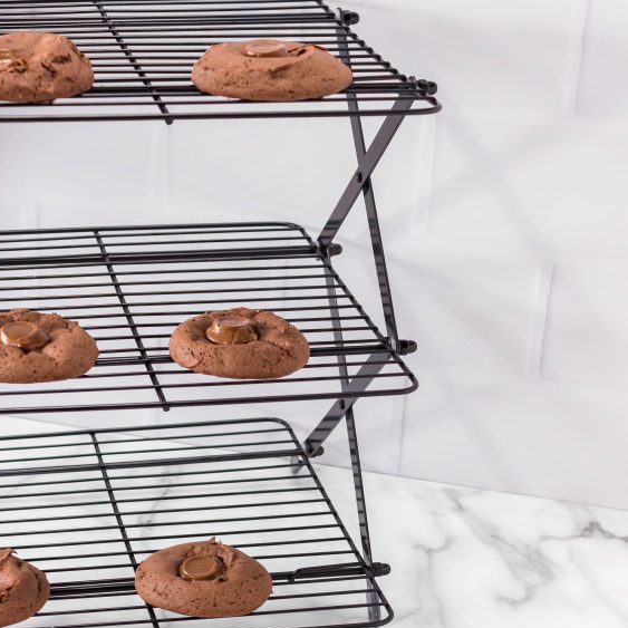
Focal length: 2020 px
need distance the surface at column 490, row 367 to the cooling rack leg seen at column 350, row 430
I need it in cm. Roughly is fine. That's roughly 8 cm.
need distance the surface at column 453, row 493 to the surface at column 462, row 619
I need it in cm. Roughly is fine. That's roughly 13 cm.
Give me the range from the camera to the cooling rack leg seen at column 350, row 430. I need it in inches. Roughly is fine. Maybe 37 in.
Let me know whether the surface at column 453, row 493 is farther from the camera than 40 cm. yes
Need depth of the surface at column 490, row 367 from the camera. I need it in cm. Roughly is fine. Its depth is about 98 cm.
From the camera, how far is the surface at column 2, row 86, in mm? 776 mm or so.
